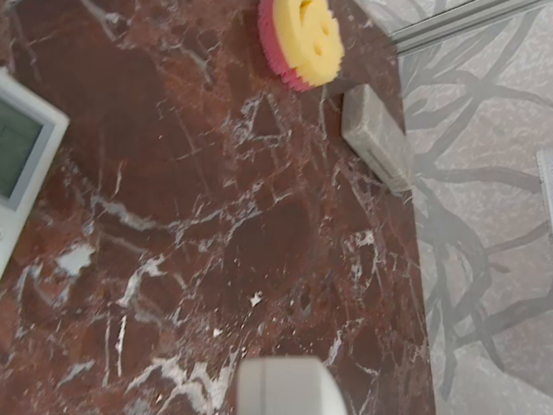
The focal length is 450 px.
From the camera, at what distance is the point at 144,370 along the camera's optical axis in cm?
29.1

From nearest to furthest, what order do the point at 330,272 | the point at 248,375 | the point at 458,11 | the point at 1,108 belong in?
1. the point at 248,375
2. the point at 1,108
3. the point at 330,272
4. the point at 458,11

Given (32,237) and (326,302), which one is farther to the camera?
(326,302)

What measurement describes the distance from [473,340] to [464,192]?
0.726ft

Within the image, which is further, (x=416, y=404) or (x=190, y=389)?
(x=416, y=404)

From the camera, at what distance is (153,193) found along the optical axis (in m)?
0.316

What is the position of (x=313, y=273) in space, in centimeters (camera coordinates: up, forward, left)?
(-6.2, 46.1, -4.0)

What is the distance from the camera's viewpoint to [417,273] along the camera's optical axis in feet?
2.257

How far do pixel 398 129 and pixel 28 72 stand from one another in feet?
1.544

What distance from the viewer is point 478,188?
0.720 metres

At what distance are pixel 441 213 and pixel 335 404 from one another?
733 millimetres

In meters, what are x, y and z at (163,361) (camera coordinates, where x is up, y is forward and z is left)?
(-0.093, 0.302, 0.071)

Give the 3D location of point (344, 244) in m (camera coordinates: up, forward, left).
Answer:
(-0.039, 0.517, -0.080)

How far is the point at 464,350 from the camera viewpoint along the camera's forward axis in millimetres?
706

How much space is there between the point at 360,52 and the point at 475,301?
0.404 m

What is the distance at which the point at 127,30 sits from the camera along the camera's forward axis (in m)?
0.318

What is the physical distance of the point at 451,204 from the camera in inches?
29.27

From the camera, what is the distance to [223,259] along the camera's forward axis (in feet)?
1.181

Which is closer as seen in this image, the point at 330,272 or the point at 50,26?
the point at 50,26

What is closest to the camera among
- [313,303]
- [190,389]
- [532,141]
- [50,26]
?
[50,26]

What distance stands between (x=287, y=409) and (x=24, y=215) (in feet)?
0.684

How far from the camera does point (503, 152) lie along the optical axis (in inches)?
27.68

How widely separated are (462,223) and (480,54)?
270mm
